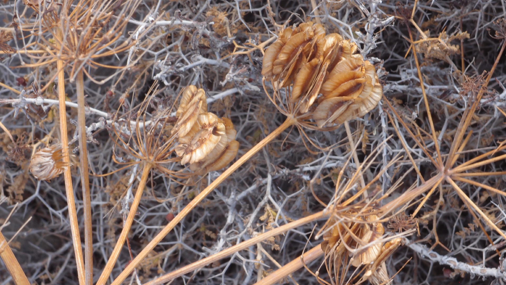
**Depth reading at the pale papery seed wing seen at x=314, y=88?
1. 8.0 inches 2. 2.6 inches 3. 4.6 inches 4. 1.5 inches**
1

**Quick one: depth of the flat ribbed seed seen at x=339, y=81?
1. 16.1 inches 2. 32.2 inches 3. 8.0 inches 4. 64.6 inches**
3

**In this photo, does the point at x=193, y=116 lie less than 3.6 inches from the point the shot was taken from?
1. No 2. Yes**
1

